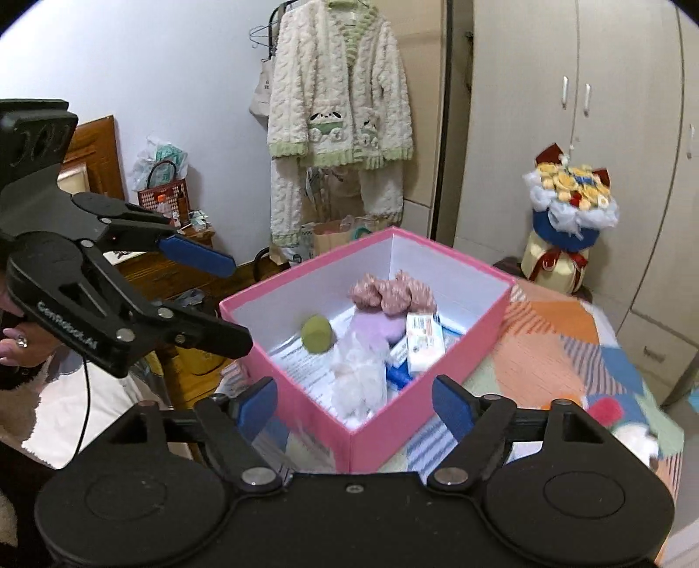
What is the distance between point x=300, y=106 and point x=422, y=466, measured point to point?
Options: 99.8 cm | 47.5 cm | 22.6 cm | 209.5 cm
99.8 cm
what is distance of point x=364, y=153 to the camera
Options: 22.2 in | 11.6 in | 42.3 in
42.3 in
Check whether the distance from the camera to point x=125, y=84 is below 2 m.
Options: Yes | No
Yes
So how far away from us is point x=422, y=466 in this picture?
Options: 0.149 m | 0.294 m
0.294 m
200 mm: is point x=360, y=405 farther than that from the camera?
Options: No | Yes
Yes
